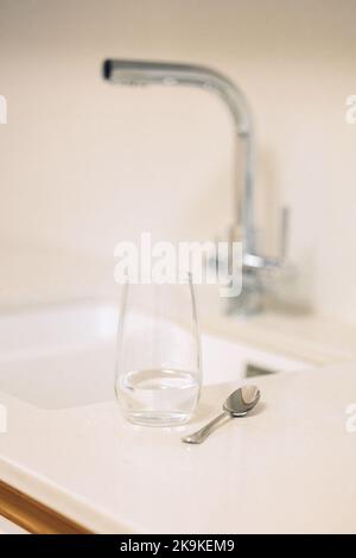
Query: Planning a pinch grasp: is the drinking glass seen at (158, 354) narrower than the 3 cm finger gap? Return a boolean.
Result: false
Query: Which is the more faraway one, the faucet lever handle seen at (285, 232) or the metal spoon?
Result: In this photo, of the faucet lever handle seen at (285, 232) and the metal spoon, the more distant one is the faucet lever handle.
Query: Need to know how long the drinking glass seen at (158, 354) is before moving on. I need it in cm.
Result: Lengthwise, the drinking glass seen at (158, 354) comes in at around 12.1 cm.
